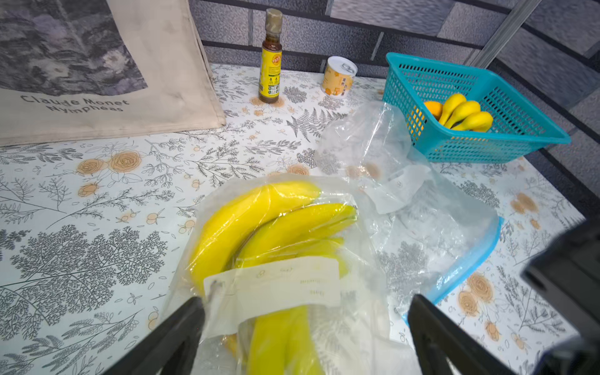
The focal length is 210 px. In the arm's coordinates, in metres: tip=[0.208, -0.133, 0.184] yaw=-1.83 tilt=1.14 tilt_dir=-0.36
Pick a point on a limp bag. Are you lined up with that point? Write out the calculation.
Limp bag: at (434, 231)
Going straight down, the gripper lands at: (270, 337)
Gap right in the picture ≈ 0.268 m
Gap up in the picture ≈ 0.144 m
Picture right, in the arm's axes = (cos(yaw), sin(yaw)) = (cos(-1.83), sin(-1.83)) = (-0.256, -0.967)
Picture up, in the arm's axes = (-sin(yaw), cos(yaw)) = (0.967, -0.256)
Move = gap right * picture right + gap up * picture up = 0.268 * (-0.256, -0.967) + 0.144 * (0.967, -0.256) = (0.071, -0.296) m
Goal = tip + move = (0.208, -0.133) + (0.071, -0.296) = (0.279, -0.429) m
Distance to move = sqrt(0.071^2 + (-0.296)^2) = 0.304 m
Lined up (within 0.02 m)? 0.304 >= 0.02, so no
